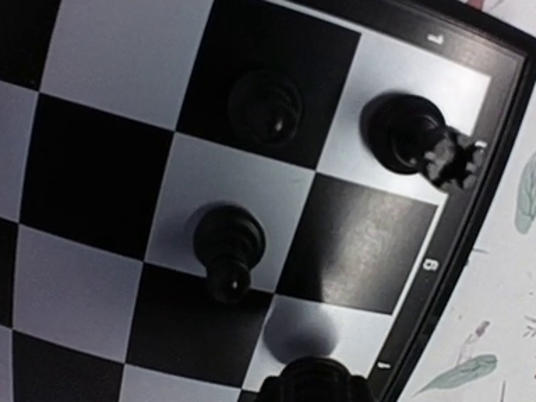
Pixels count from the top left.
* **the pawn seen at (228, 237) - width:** 14 millimeters
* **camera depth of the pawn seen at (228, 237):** 96 millimeters
